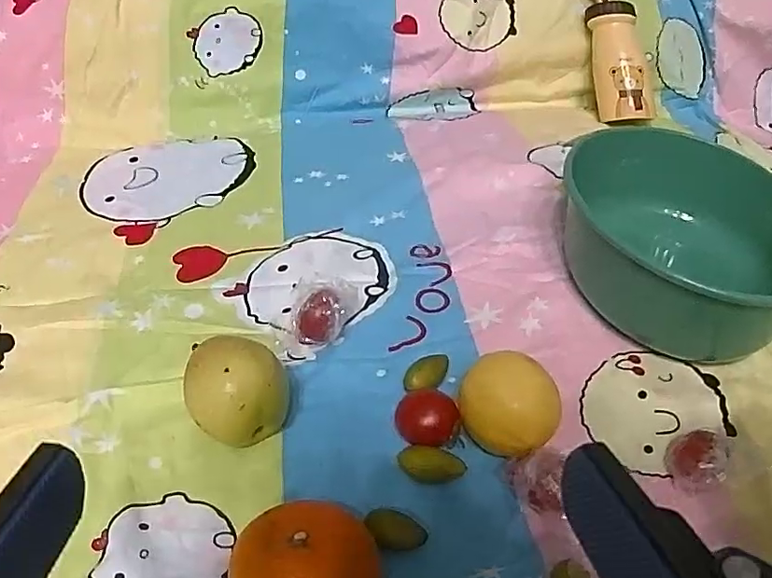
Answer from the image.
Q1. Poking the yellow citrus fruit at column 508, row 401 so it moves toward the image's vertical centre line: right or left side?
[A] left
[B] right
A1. B

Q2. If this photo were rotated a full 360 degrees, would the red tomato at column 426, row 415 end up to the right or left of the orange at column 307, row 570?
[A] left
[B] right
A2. B

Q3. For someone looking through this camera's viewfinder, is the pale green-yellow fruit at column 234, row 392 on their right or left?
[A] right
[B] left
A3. B

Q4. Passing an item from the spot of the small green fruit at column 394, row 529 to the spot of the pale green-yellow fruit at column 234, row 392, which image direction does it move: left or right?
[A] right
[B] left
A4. B

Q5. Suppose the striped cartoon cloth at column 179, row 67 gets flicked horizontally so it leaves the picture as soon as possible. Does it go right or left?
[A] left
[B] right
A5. A

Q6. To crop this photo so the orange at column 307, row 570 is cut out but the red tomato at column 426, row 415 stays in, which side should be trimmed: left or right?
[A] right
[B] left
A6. B

